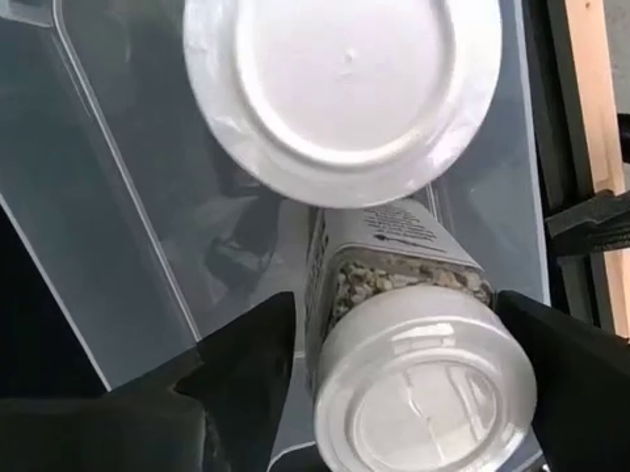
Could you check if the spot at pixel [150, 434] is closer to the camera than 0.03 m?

no

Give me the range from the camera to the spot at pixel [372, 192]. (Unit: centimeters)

6.6 cm

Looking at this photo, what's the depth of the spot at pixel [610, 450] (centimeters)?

6.2 cm

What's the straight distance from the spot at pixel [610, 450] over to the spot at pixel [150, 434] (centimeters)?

6.7 cm

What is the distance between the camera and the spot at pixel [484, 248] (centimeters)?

18.0 cm

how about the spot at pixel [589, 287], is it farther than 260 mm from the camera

no

